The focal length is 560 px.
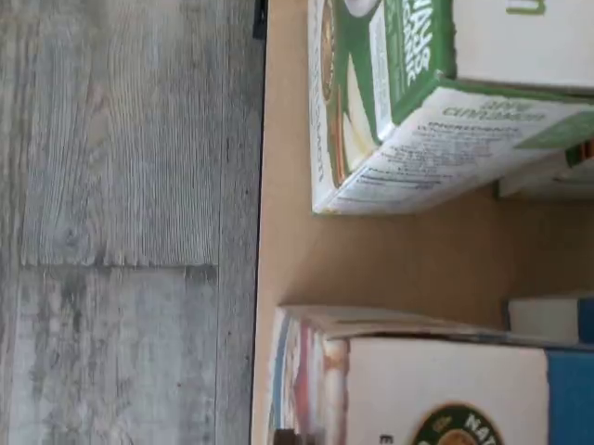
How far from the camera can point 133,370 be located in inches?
14.90

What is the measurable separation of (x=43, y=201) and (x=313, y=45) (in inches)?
8.68

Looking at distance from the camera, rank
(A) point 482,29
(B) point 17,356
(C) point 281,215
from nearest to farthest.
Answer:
(A) point 482,29 < (C) point 281,215 < (B) point 17,356

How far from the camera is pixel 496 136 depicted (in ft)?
0.522

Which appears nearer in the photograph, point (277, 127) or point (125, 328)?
point (277, 127)

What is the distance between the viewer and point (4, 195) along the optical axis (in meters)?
0.387

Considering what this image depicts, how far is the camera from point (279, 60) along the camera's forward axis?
33.3 centimetres

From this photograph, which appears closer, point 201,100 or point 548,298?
point 548,298

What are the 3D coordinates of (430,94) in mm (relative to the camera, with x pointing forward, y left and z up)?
(131, -29, 32)

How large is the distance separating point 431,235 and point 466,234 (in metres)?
0.021

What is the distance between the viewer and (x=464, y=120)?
146 millimetres

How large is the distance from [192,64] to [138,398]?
0.781 ft

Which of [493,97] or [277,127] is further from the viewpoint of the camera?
[277,127]

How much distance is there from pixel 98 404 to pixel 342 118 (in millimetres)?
269

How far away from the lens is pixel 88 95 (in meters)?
0.401

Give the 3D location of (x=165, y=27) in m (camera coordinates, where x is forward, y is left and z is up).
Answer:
(0.413, 0.102, 0.150)

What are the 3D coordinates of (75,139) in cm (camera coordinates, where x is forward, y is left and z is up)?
(39.6, 16.1, 6.5)

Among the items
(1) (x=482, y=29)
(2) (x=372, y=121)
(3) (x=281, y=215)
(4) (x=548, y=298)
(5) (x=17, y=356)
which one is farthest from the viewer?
(5) (x=17, y=356)

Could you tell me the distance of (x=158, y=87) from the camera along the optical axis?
1.333 ft

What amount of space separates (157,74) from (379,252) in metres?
0.213

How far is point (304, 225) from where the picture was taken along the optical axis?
0.321 m

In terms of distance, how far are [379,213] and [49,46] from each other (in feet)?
0.888

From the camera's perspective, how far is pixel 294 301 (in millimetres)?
315
